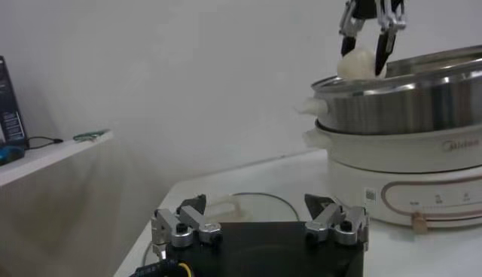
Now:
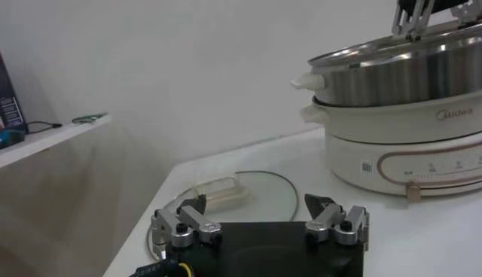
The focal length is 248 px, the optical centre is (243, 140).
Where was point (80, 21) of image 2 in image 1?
[88, 39]
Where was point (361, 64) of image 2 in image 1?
[364, 92]
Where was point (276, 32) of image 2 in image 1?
[279, 54]
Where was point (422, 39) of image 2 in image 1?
[425, 71]
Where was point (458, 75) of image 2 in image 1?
[463, 107]
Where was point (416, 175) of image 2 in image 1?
[422, 205]
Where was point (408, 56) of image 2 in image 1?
[412, 86]
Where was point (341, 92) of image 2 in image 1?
[344, 118]
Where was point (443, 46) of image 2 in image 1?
[446, 78]
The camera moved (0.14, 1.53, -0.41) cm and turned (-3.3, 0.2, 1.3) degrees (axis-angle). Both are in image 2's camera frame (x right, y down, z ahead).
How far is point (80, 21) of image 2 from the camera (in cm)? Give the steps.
Match in image 1: (88, 39)
Lens distortion: small
Corrected for the turn = (88, 39) rotated by (3.3, -0.2, -1.3) degrees = (80, 25)
Parallax in y = 25 - 21 = 4 px, too small to triangulate
Estimated depth ≈ 67.2 cm
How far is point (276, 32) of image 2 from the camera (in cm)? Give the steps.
Match in image 1: (279, 54)
Lens distortion: small
Corrected for the turn = (279, 54) rotated by (3.3, -0.2, -1.3) degrees = (277, 37)
Parallax in y = 37 - 32 = 5 px, too small to triangulate
Estimated depth ≈ 68.1 cm
